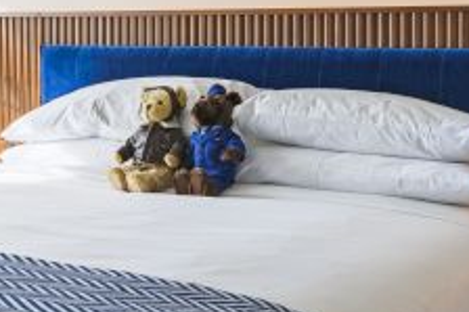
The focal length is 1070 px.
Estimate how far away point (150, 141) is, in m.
2.92
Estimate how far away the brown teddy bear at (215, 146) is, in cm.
281.4
